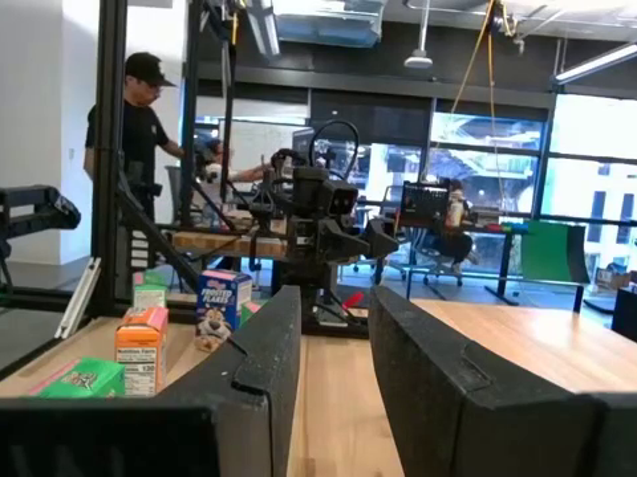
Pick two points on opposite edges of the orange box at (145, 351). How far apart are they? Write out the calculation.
Real size ≈ 4.4 cm
Edge pixels: (116, 349), (164, 353)
Size in the image = √((164 − 116)² + (353 − 349)²) = 48 px
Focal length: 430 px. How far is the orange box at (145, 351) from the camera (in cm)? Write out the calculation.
Distance from the camera = focal length × real size ÷ size in the image = 430 × 4.4 ÷ 48 = 39.4 cm
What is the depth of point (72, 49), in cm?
357.6
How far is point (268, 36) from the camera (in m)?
4.247
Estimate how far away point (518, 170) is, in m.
4.607
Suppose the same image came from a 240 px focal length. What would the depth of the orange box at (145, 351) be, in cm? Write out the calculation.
Distance from the camera = focal length × real size ÷ size in the image = 240 × 4.4 ÷ 48 = 22.0 cm
